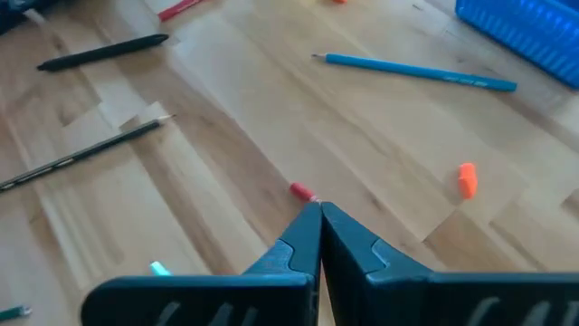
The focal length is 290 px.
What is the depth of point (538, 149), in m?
0.220
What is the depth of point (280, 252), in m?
0.068
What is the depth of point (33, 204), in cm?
25.1
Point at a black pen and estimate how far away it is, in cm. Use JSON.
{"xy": [73, 60], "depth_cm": 30.6}
